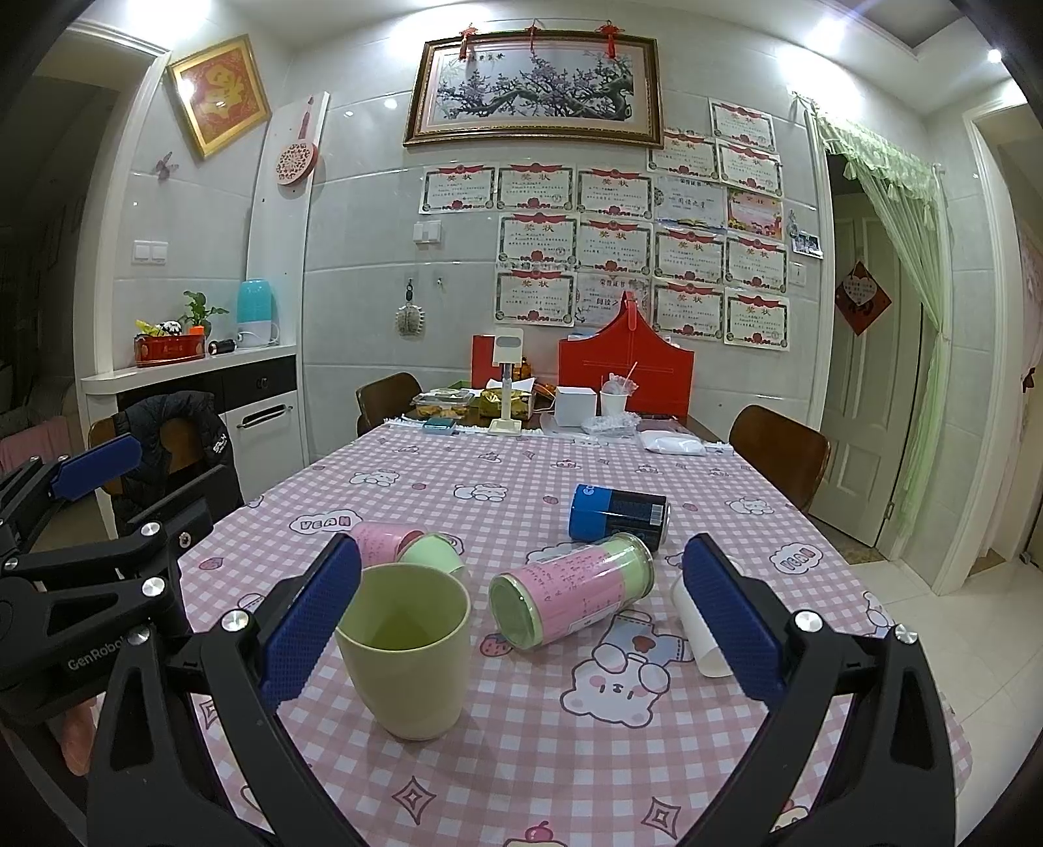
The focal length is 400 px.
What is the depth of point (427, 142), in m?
1.240
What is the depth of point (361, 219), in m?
1.364
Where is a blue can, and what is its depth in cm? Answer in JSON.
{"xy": [616, 512], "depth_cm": 43.9}
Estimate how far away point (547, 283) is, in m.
1.348
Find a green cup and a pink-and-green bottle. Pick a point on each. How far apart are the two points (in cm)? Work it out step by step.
Green cup: pixel (418, 545), depth ≈ 33.9 cm
Pink-and-green bottle: pixel (574, 597), depth ≈ 28.9 cm
Offset across the image ≈ 13.5 cm
Depth offset = 33.9 − 28.9 = 5.0 cm
Distance = √(offset across the image² + depth offset²) = √(13.5² + 5.0²) = 14.4 cm
